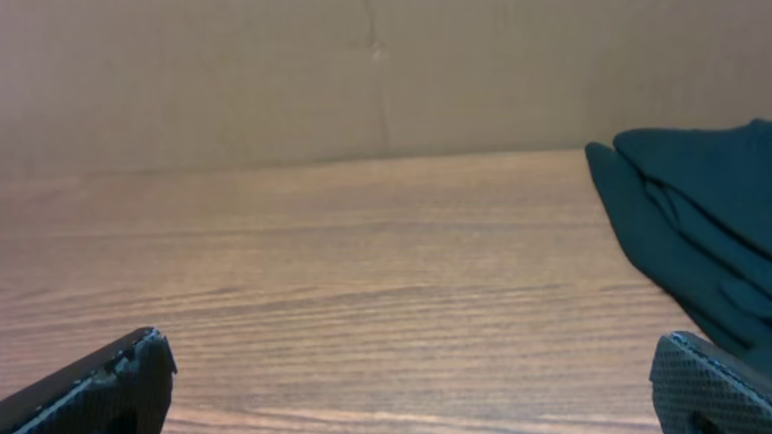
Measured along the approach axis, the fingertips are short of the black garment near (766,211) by 29.4 centimeters.
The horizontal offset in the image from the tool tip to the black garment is 28.8 centimeters right.
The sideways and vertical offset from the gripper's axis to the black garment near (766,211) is 28.8 centimeters right and 13.3 centimeters down.
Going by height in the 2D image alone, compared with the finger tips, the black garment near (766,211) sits higher.
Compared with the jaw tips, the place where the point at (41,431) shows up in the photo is lower.
